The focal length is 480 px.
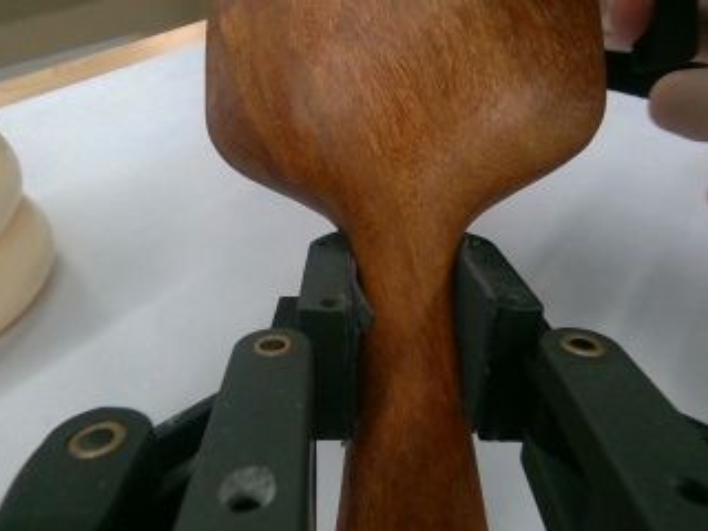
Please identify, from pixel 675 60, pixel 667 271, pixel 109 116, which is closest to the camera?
pixel 675 60

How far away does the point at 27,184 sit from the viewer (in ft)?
0.86

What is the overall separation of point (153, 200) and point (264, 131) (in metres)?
0.19

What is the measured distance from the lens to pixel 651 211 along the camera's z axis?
0.839ft

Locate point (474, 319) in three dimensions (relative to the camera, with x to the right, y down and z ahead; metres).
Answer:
(0.019, 0.009, 0.076)

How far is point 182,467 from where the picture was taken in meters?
0.06

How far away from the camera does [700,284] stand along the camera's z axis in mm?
216

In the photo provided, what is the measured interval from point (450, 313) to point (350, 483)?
0.03 m

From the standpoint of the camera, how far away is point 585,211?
0.838 ft

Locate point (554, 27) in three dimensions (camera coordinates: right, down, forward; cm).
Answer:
(3.5, -4.2, 8.4)

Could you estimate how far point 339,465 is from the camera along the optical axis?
0.15m

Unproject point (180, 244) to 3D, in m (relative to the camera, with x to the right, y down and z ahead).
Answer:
(-0.082, -0.010, 0.227)

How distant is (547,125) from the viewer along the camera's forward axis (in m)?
0.09

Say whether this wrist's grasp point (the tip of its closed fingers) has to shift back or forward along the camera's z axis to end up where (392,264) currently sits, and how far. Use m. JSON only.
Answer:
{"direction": "back", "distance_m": 0.031}

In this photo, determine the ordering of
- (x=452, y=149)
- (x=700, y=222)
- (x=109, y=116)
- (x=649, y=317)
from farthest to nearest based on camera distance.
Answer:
1. (x=109, y=116)
2. (x=700, y=222)
3. (x=649, y=317)
4. (x=452, y=149)

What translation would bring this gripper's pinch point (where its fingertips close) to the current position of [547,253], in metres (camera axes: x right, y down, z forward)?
(0.084, -0.008, 0.118)

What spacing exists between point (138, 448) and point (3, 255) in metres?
0.16

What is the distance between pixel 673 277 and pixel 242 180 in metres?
0.22

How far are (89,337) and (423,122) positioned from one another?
0.536 feet

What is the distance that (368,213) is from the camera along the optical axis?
0.269 feet

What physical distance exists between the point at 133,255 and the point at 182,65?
23.6 cm

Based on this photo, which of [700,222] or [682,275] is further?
[700,222]

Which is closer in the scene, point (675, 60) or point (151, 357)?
point (675, 60)

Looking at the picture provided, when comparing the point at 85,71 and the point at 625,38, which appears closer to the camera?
the point at 625,38

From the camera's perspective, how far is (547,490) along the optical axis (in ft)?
0.22

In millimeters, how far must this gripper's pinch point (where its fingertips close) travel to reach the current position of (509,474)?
85

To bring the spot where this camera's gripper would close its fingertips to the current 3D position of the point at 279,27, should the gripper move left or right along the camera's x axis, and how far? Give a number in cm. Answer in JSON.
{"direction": "left", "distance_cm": 2.2}
